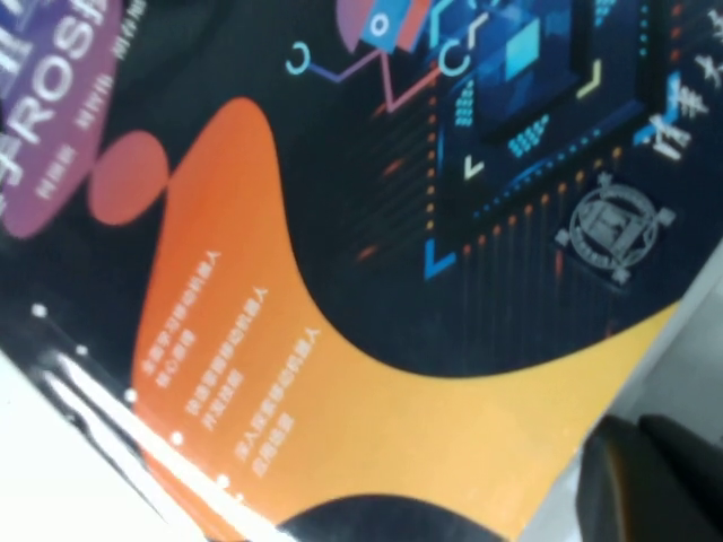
Where along the depth axis is pixel 617,138, counting from the camera, in m? Digits only.
0.103
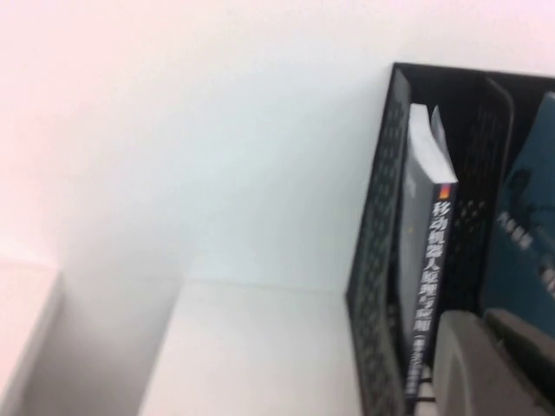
Where along the depth axis is pixel 305,338, counting from the camera, in m? Digits only.
0.597
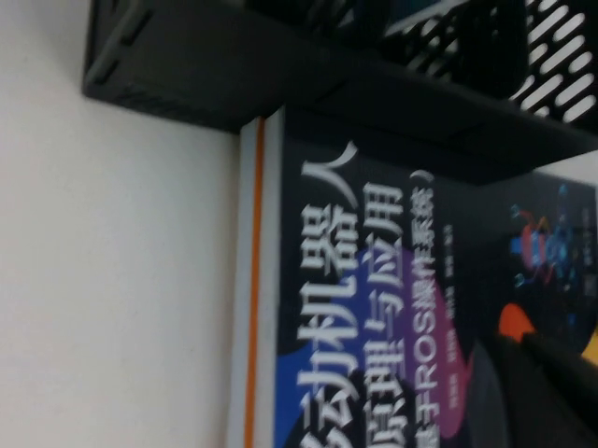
Where along the depth axis is pixel 383,136, counting from the camera, in m? Digits only.
0.282
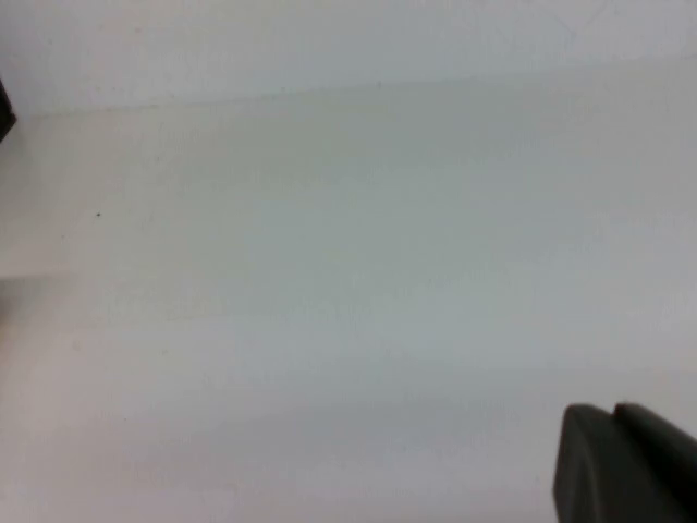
Where along the depth axis is pixel 99,125, counting from the camera, in m? Digits only.
0.548
